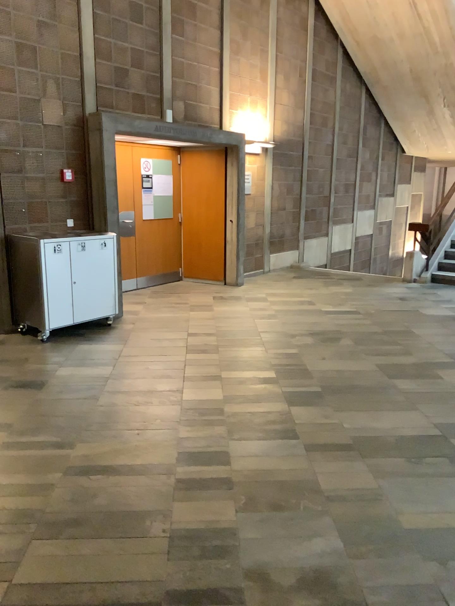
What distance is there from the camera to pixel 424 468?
2766 millimetres

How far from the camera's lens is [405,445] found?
3.02 meters

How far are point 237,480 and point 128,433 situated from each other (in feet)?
2.77

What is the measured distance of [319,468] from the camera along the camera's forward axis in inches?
109

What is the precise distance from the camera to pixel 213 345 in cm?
481

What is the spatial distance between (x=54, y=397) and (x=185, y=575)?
2.01 metres

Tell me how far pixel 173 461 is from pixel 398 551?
1.25 metres

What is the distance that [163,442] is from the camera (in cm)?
303

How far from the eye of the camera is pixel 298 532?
2250 mm

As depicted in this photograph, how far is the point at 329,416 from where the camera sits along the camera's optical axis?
339 centimetres

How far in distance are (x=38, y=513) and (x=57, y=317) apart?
9.13 ft

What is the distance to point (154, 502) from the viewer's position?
247 cm

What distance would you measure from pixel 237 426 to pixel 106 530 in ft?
3.85

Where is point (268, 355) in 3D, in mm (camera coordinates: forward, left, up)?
(4574, -357, -490)

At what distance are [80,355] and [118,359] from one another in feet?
1.27

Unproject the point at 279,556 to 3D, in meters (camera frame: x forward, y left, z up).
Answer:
(2.11, -0.21, -1.07)

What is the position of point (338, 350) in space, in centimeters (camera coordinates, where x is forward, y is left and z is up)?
(472, -103, -46)

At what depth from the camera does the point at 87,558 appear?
2098 millimetres
